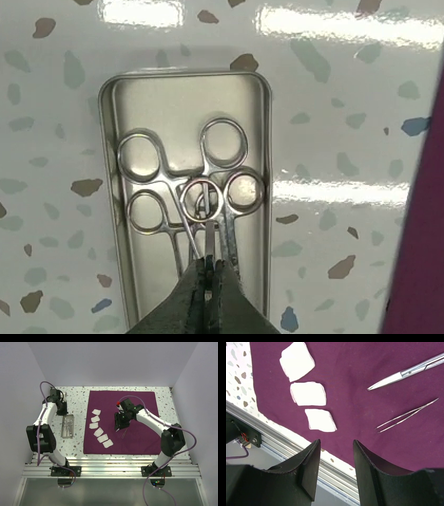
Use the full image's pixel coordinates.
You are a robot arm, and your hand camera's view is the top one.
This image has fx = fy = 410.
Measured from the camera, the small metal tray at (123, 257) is 264 mm away.
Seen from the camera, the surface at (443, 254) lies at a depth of 265 mm.
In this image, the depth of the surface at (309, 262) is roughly 268 mm.
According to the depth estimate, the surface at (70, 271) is 266 mm from the camera.
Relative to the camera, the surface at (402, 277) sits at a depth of 270 mm.
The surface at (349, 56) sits 232 mm from the camera.
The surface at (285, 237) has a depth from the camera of 263 mm.
